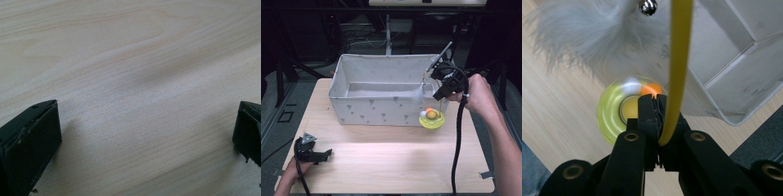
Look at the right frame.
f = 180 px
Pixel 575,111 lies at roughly 36.0 cm from the camera.
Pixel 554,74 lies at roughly 35.5 cm from the camera.
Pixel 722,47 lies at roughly 42.7 cm from the camera.
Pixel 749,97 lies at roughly 25.2 cm from the camera.
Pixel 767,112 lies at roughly 44.8 cm from the camera.
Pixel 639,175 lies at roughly 5.4 cm from the camera.
